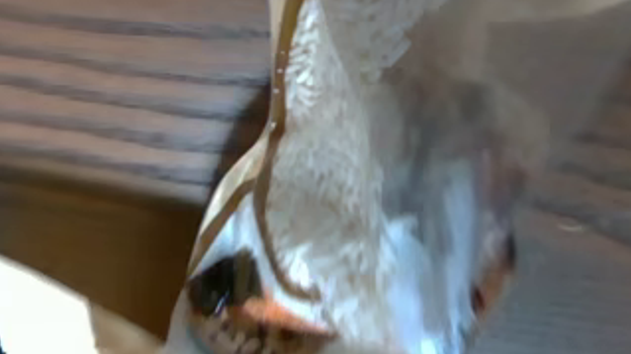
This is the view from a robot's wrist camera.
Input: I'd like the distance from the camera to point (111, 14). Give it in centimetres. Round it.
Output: About 16 centimetres.
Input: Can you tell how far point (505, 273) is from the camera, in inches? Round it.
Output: About 7 inches.
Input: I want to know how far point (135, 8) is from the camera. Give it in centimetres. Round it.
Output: About 16 centimetres.
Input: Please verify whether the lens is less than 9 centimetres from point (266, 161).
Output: No.
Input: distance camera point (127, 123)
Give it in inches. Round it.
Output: About 7 inches.
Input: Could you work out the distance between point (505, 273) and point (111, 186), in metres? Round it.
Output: About 0.11 metres.
